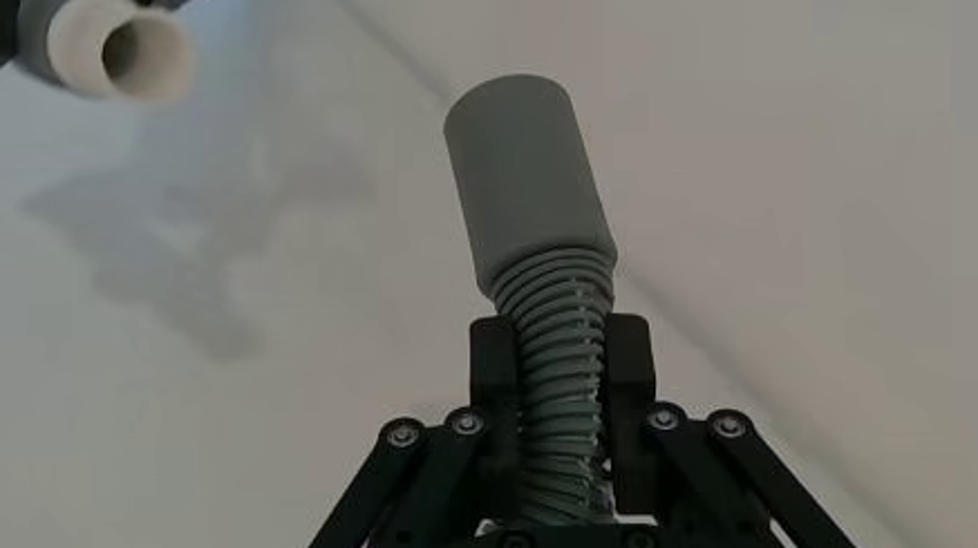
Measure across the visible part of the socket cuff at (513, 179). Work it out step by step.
True span: about 2.8 cm
Opposite edges: (460, 195), (586, 159)
Span in the image = sqrt((586 - 460)^2 + (195 - 159)^2) = 131 px
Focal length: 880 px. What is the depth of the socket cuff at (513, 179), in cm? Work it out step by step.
Depth = focal length * true span / span in the image = 880 * 2.8 / 131 = 18.8 cm
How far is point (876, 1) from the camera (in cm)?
46.7
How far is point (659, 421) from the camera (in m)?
0.15
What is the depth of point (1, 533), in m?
0.28
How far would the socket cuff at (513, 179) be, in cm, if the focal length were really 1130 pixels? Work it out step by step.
Depth = focal length * true span / span in the image = 1130 * 2.8 / 131 = 24.2 cm
